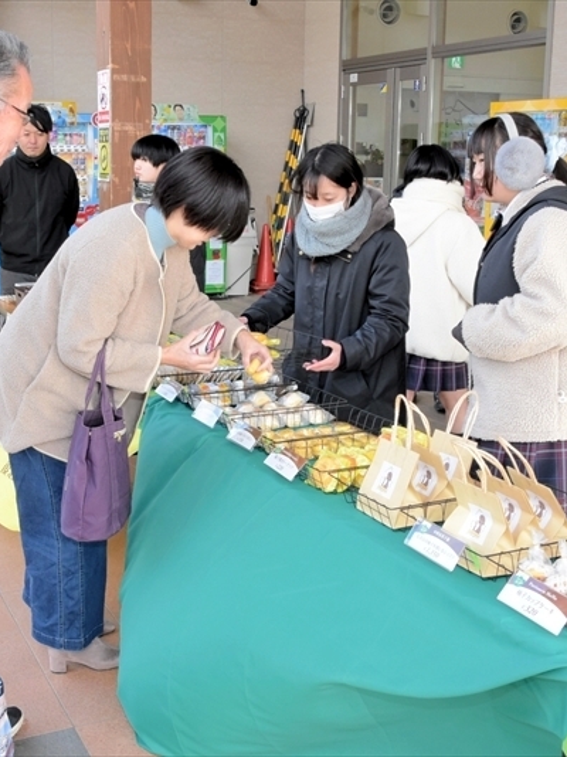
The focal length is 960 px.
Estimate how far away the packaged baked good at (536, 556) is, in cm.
163.3
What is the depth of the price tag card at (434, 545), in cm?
173.3
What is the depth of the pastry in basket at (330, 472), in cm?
211.5
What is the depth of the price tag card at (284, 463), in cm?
219.5
